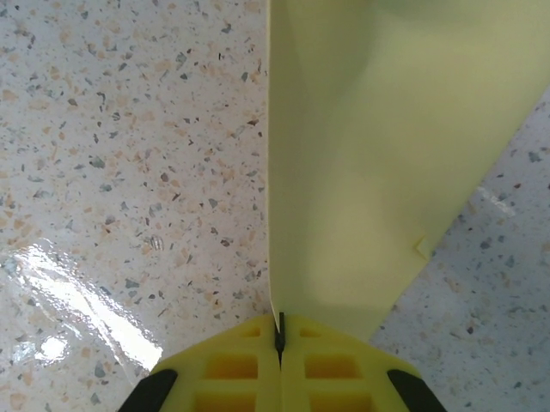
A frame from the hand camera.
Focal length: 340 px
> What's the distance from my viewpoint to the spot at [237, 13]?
~0.109 m
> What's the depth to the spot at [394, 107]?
~0.108 m
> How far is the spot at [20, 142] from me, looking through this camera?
~0.100 m
